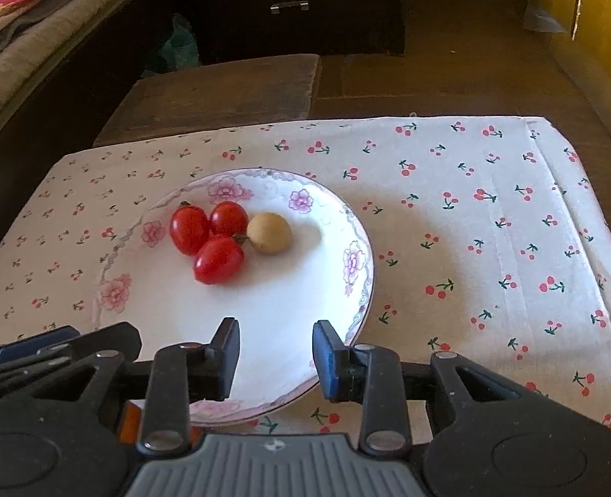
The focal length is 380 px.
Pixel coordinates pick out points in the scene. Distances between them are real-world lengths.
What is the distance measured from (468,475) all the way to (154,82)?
55.0 cm

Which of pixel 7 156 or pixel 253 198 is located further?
pixel 7 156

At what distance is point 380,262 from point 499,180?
0.124 m

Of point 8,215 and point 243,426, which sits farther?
point 8,215

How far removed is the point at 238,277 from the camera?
0.251m

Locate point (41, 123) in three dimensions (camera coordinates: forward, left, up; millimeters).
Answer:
(412, 364, 174)

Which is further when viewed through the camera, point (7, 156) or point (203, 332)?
point (7, 156)

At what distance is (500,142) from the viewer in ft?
0.954

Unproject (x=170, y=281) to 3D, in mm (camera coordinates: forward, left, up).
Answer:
(255, 95, -24)

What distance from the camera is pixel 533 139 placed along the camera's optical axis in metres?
0.286

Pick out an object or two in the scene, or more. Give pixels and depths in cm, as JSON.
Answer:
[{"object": "cherry-print cloth", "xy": [498, 243], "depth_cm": 23.9}, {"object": "white floral plate", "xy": [296, 293], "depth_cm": 23.7}]

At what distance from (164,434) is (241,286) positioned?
7.52 inches

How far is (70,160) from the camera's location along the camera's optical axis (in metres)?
0.394

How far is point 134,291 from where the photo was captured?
24.5 cm

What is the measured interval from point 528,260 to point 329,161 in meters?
0.178

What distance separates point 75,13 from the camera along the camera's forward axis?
440 millimetres

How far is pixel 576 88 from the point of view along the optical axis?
0.726 meters

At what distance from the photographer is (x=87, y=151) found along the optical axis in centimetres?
39.8
